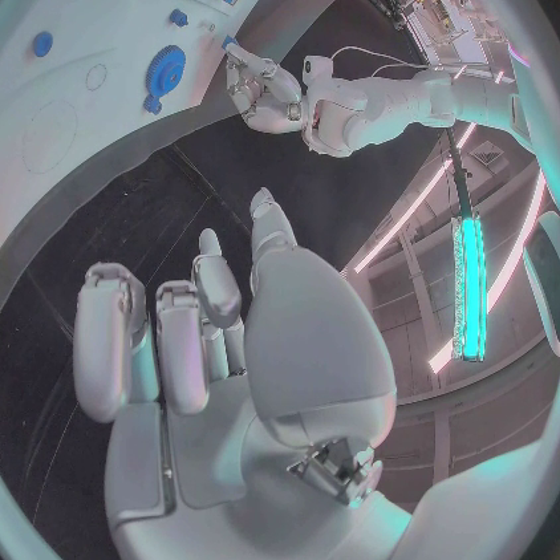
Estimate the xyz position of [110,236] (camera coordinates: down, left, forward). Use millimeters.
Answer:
(-122, 627, 467)

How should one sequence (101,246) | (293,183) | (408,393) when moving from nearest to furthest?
(101,246)
(293,183)
(408,393)

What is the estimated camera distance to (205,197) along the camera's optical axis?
793 mm

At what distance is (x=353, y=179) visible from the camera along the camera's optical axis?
1.067m

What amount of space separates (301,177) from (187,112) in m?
0.830

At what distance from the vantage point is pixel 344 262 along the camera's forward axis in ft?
4.523

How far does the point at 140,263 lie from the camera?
1.901ft

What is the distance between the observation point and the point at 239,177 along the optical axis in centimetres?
90.5

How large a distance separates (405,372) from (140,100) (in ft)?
9.901

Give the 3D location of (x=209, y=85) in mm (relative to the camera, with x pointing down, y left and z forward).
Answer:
(-317, 136, 258)

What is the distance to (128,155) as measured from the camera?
0.192 m

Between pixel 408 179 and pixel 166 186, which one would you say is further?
pixel 408 179

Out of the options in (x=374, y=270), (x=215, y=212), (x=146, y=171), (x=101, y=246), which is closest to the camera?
(x=101, y=246)

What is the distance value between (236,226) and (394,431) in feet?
8.042

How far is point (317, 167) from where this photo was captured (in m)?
0.992

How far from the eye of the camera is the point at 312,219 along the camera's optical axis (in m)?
1.156

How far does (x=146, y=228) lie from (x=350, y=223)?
125.1 centimetres

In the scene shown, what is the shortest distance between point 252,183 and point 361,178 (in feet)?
2.392

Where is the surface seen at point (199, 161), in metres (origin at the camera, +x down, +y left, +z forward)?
(-0.495, 0.409, 0.783)

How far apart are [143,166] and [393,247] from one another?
3.564m

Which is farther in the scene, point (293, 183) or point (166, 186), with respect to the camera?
point (293, 183)

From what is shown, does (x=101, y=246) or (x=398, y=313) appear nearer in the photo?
(x=101, y=246)

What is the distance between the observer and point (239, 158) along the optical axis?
0.858m
